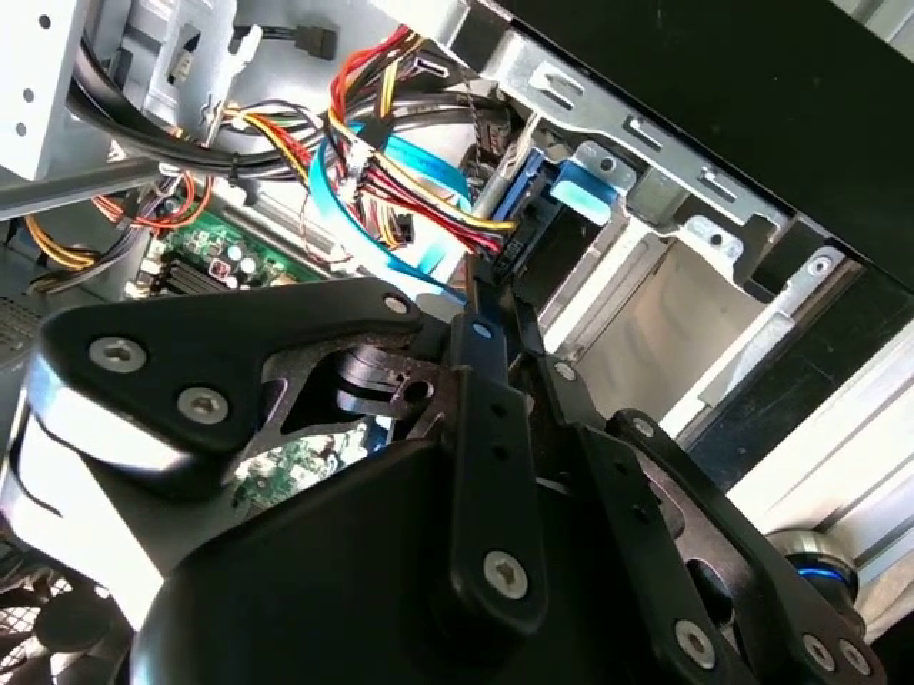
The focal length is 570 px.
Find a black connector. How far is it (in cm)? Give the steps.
Position in the image: (312, 39)
Endpoints: (294, 36), (336, 46)
Size in the image = sqrt((336 - 294)**2 + (46 - 36)**2) = 43 px
True size ~ 2.1 cm
Distance from the camera = focal length * true size / size in the image = 570 * 2.1 / 43 = 27.8 cm
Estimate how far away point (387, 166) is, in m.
0.15
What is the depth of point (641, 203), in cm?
15.4
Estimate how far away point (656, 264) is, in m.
0.30
